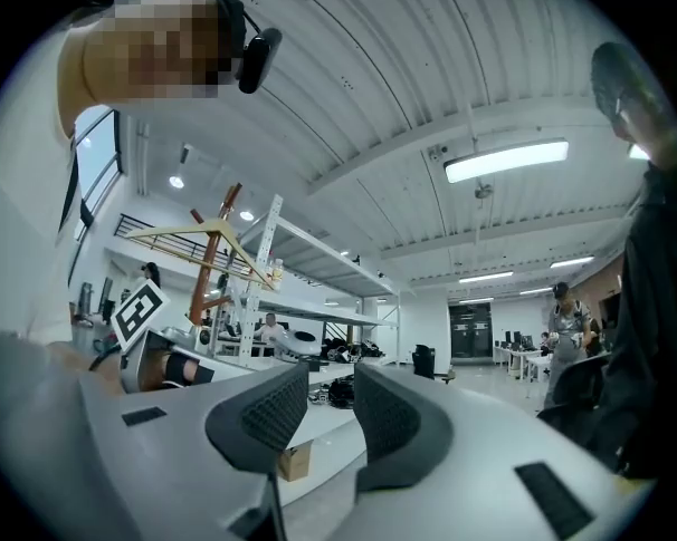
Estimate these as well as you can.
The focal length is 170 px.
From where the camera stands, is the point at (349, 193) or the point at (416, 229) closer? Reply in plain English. The point at (349, 193), it seems.
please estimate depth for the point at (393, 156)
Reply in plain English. Roughly 128 cm.
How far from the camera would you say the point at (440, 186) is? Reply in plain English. 169 cm, roughly.
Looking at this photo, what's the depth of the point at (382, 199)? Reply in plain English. 199 cm or so.
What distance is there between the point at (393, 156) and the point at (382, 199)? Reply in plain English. ~72 cm
